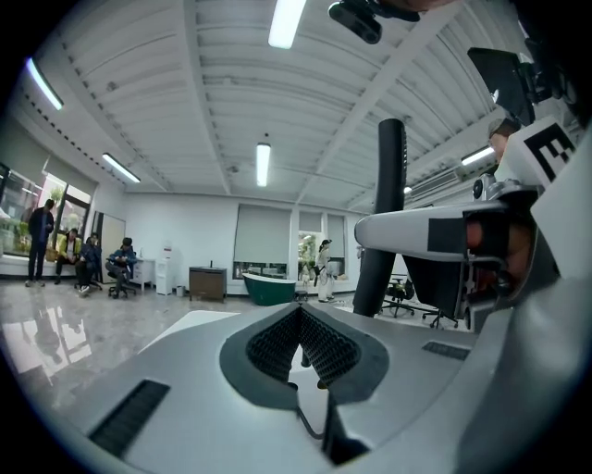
[request] Of pixel <314, 205> and pixel <232, 152>, which lies nearer to the camera?
[reply] Pixel <232, 152>
[request] Estimate how far from the lens pixel <239, 180> is.
[reply] 3.0 m
[request] What distance is pixel <283, 205> from the camera at?
[reply] 3.9 m
[request] Report the depth value at pixel <188, 305>.
[reply] 2.1 m
[request] Between pixel <239, 180> and pixel <314, 205>, how far is it?
[reply] 2.1 m
